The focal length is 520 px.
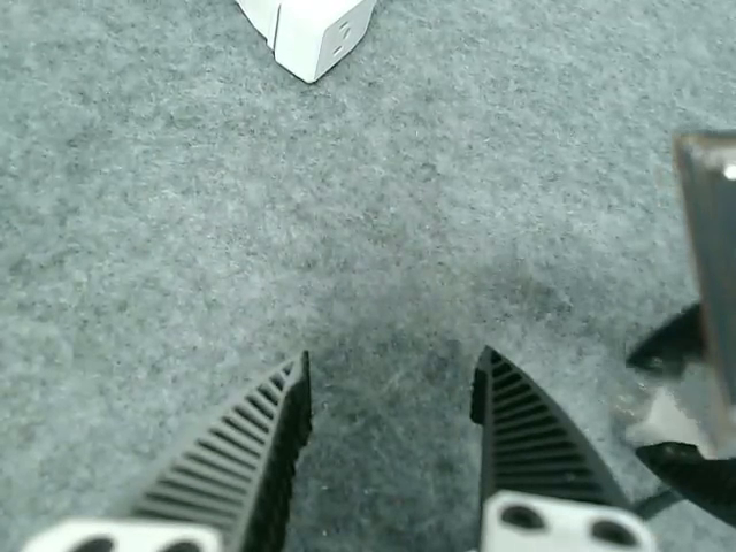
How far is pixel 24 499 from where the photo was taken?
136mm

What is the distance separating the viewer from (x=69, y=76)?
6.64 inches

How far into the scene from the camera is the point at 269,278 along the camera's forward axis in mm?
166

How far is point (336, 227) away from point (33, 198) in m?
0.092

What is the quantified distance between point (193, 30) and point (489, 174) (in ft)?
0.390

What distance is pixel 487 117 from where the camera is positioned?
0.206 m

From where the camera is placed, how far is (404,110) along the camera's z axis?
0.193 m

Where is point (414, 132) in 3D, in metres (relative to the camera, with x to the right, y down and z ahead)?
(0.022, -0.052, 0.192)

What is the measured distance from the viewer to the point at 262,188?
6.77 inches

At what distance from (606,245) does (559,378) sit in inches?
2.29

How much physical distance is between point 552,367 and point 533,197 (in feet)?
0.212

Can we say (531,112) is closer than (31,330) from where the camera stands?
No

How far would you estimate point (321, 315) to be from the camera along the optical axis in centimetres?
16.8

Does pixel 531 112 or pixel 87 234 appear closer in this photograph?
pixel 87 234

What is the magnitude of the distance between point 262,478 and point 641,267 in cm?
17.8

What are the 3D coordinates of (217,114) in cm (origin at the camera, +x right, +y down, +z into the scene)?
(-4.6, -5.4, 17.5)

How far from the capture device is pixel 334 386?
0.535 ft

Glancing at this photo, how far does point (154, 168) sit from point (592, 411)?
0.559 ft

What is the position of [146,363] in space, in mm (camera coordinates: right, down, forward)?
(-61, 26, 151)

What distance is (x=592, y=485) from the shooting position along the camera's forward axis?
8.5cm
